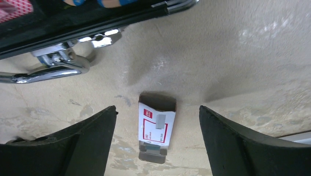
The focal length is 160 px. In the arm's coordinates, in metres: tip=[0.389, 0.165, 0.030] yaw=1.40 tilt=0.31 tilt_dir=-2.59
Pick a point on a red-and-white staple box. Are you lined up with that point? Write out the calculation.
Red-and-white staple box: pixel (152, 132)
Going straight down, the gripper lands at: (158, 111)
Offset right in the image ≈ -0.007 m
Offset up in the image ≈ -0.036 m
Image right, in the arm's axes = (cos(yaw), sin(yaw)) = (cos(1.40), sin(1.40)) = (0.170, 0.985)
Image up, in the arm's axes = (-sin(yaw), cos(yaw)) = (-0.985, 0.170)
Move = offset right * image right + offset up * image up = -0.007 * (0.170, 0.985) + (-0.036) * (-0.985, 0.170) = (0.034, -0.013) m
Goal = tip + move = (0.389, 0.165) + (0.034, -0.013) = (0.423, 0.152) m
Length of the move = sqrt(0.034^2 + (-0.013)^2) = 0.036 m
Lined up (within 0.02 m)? 0.036 >= 0.02, so no
